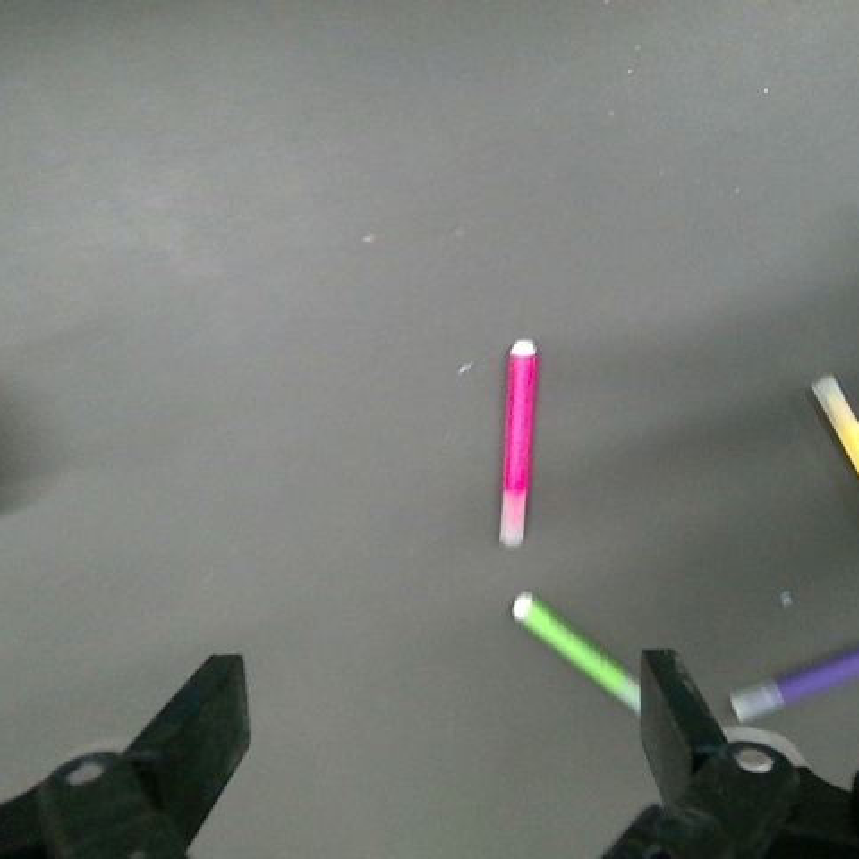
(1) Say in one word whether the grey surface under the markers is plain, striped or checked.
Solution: Plain
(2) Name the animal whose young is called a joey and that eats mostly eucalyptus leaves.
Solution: The koala
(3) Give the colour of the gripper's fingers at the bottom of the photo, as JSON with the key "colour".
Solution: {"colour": "black"}
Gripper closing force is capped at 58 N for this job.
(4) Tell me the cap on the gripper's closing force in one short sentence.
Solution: The closing force is capped at 58 N.
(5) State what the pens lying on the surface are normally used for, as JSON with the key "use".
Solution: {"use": "drawing or colouring"}
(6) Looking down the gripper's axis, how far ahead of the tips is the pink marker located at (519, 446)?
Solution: Along where the gripper points, the separation between its tips and the pink marker located at (519, 446) is 29.0 centimetres.
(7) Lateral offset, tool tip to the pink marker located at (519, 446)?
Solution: Measured sideways from the fingers, the position of the pink marker located at (519, 446) is 2.9 centimetres to the right.
